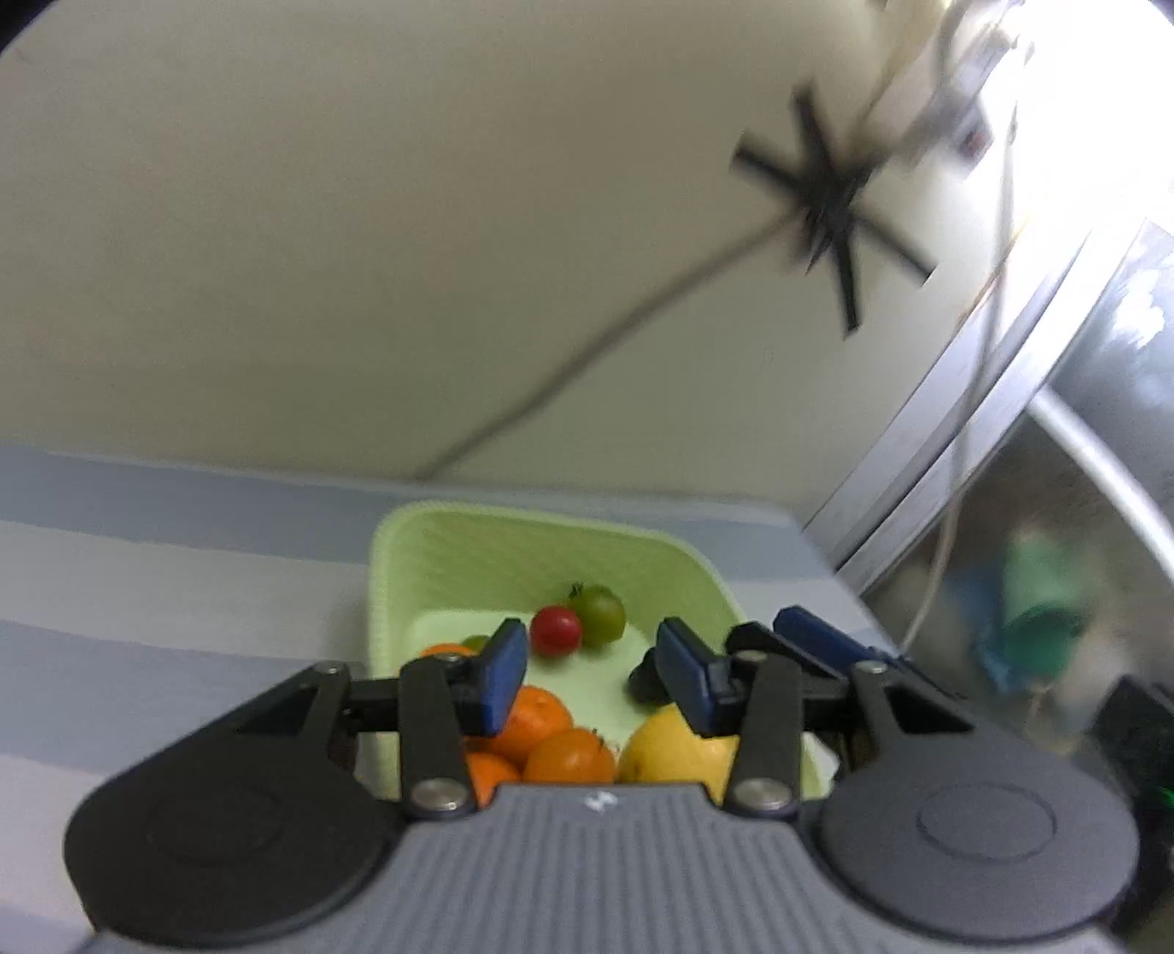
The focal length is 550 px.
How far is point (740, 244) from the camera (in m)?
0.301
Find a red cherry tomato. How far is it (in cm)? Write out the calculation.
Location: (556, 634)
Edges: (556, 605), (556, 656)
Apparent size = 656 − 605 = 51 px
Real size ≈ 2.5 cm
Depth = focal length × real size ÷ apparent size = 550 × 2.5 ÷ 51 = 27.0 cm
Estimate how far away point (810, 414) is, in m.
0.447
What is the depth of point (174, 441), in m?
0.240
